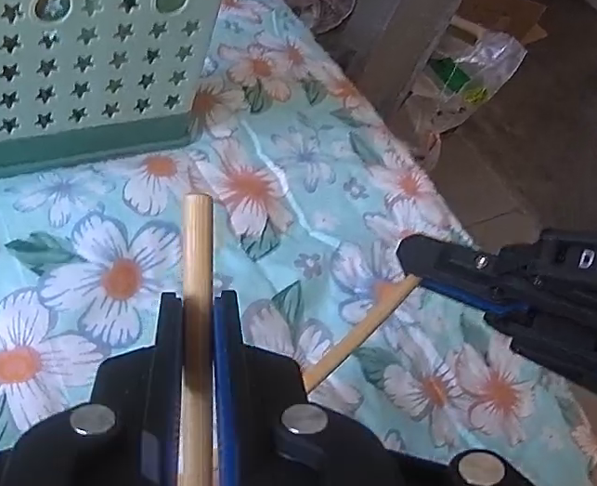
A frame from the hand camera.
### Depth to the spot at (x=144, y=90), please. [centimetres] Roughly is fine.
about 28 cm

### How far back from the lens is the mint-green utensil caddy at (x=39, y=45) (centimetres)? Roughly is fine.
about 23 cm

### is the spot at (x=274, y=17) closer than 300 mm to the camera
no

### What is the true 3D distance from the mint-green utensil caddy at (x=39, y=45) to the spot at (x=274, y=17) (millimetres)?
about 292 mm

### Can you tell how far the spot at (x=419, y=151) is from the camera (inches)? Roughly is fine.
about 41 in

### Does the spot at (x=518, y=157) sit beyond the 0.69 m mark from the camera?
yes

